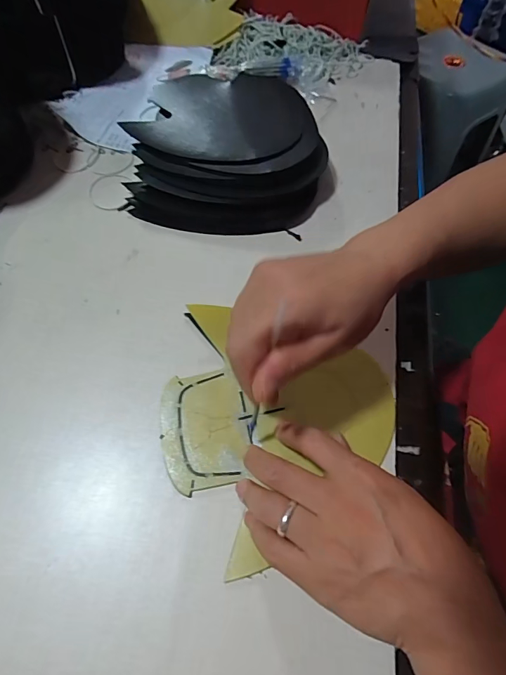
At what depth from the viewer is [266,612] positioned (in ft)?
0.83

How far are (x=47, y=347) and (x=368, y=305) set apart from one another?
0.884ft

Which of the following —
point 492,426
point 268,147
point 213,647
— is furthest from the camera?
point 268,147

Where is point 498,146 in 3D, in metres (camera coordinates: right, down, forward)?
(0.928, -0.724, 1.444)

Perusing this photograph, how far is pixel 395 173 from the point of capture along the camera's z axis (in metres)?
0.44

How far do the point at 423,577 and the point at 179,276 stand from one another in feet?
0.97

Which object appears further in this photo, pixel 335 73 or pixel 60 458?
pixel 335 73

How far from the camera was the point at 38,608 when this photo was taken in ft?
0.84

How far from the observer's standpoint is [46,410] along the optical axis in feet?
1.04

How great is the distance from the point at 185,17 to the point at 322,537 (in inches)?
24.45

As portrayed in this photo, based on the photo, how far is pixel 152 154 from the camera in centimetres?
39.3

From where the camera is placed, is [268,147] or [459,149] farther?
[459,149]

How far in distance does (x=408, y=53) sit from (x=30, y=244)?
1.867ft

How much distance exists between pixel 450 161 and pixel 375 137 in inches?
34.19

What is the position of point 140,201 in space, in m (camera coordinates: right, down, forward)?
(-0.118, -0.143, 0.406)

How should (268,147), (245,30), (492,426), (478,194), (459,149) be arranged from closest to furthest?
(492,426)
(478,194)
(268,147)
(245,30)
(459,149)

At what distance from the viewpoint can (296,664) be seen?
0.811 feet

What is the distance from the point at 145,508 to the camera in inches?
11.07

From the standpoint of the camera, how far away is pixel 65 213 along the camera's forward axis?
40.9 cm

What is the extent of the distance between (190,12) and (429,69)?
2.780 feet

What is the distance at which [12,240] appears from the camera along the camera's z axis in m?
0.39

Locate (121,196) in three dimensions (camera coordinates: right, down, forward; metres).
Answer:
(-0.140, -0.151, 0.412)

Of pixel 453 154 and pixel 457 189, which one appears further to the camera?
pixel 453 154
